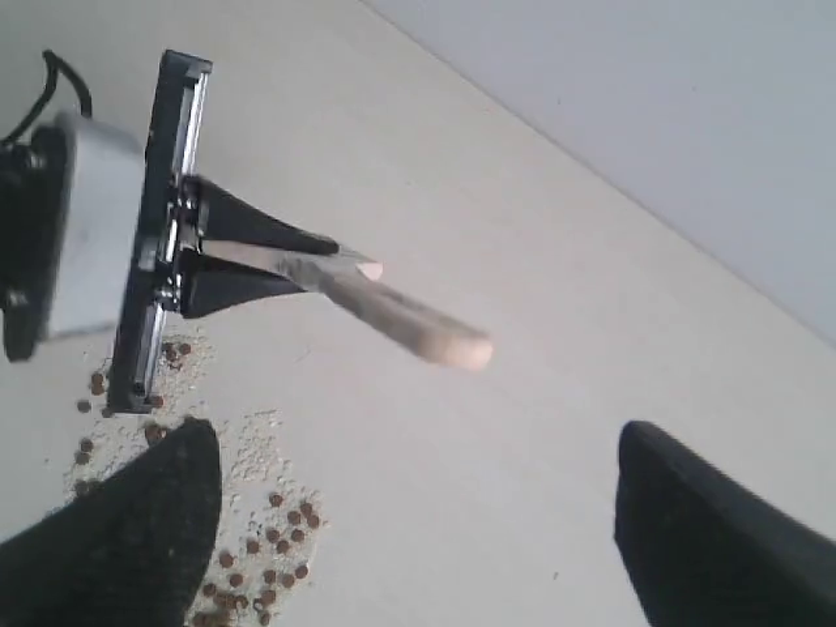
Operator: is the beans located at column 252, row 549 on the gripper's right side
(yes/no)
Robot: no
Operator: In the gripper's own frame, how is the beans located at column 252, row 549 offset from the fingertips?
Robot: 10.2 cm to the left, 22.4 cm down, 22.7 cm forward
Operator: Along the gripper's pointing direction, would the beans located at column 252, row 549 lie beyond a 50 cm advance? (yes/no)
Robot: no
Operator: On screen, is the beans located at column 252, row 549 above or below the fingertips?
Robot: below
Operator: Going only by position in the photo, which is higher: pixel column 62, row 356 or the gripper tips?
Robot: pixel column 62, row 356
